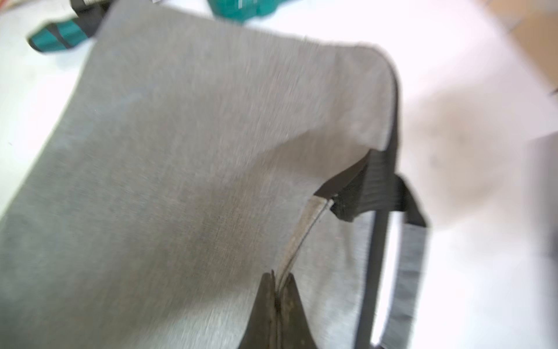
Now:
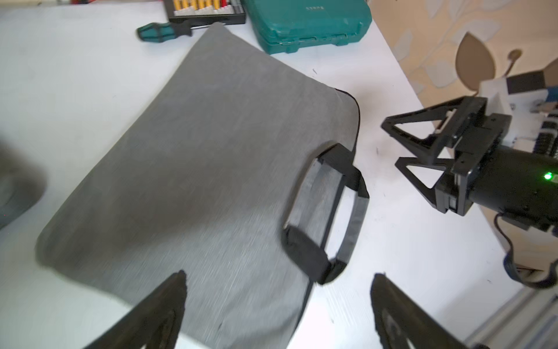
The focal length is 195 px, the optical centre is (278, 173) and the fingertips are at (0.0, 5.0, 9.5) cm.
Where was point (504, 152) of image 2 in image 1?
out of view
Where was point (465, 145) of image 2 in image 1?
out of view
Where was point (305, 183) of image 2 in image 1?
[304, 244]
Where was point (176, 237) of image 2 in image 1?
out of view
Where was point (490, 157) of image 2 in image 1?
out of view
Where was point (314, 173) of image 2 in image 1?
[317, 221]
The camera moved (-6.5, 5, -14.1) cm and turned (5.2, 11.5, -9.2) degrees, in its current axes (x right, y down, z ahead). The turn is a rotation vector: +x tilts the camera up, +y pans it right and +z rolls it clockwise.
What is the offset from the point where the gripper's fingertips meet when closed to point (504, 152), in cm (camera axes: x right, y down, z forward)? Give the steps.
Same point in image 1: out of view, so can't triangulate
Estimated depth ≈ 17.7 cm
Right of the camera = (x − centre x) × depth / focal length = (504 − 278) × 17.7 / 195 = 20.5 cm
Down from the camera = (y − centre y) × depth / focal length = (152 − 173) × 17.7 / 195 = -1.9 cm
Offset = (right, down, depth) − fingertips = (20.5, -1.9, 17.7) − (0.0, 5.0, 9.5) = (20.5, -6.9, 8.2) cm
Between the fingers? no
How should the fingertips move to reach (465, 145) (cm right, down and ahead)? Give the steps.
Same point in image 1: out of view, so can't triangulate
Estimated depth ≈ 18.5 cm
Right of the camera ≈ 17.8 cm
Down from the camera ≈ -2.5 cm
Offset = (right, down, depth) − fingertips = (17.8, -2.5, 18.5) − (0.0, 5.0, 9.5) = (17.8, -7.5, 9.0) cm
Between the fingers? no
